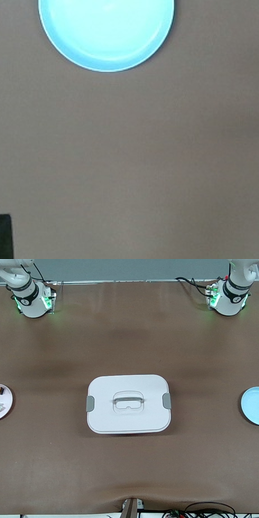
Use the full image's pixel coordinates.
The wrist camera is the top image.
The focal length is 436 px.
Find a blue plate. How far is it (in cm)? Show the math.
Pixel: (106, 1)
Edges: (38, 3), (174, 3)
Span in pixels = 174 − 38 = 136 px
Physical span ≈ 18.7 cm
Distance from the camera = focal length × physical span / span in pixels = 436 × 18.7 / 136 = 59.9 cm
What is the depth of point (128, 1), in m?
0.603
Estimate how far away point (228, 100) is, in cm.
62.9
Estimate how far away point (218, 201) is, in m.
0.659
